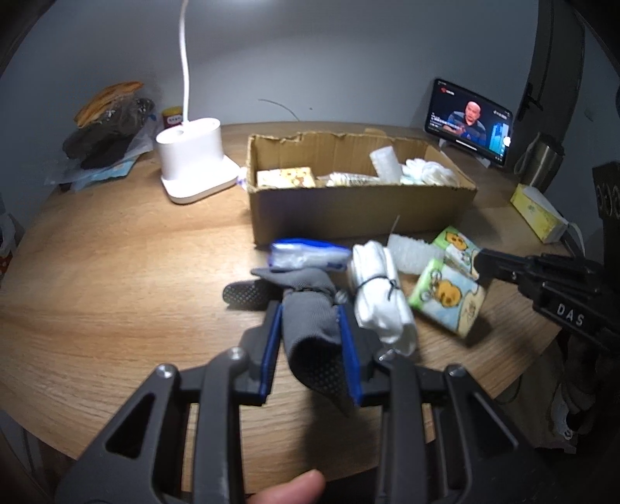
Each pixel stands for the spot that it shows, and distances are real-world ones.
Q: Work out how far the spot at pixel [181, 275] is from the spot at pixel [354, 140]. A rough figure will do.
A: Approximately 10 in.
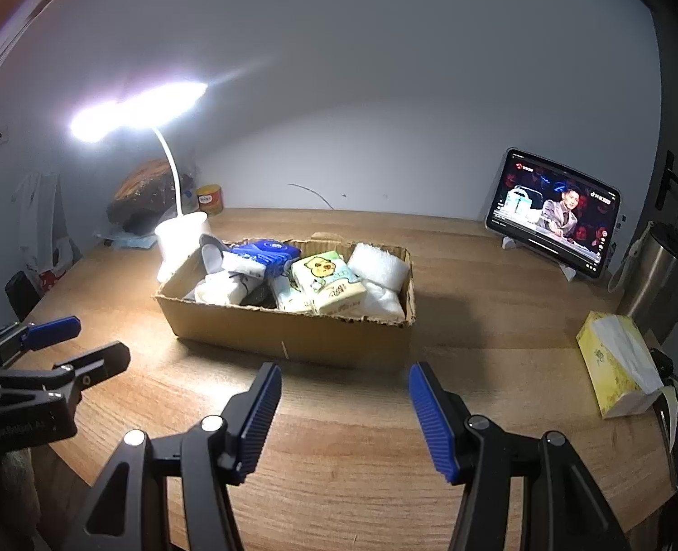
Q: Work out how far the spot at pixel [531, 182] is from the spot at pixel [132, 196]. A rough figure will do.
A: Approximately 30 in.
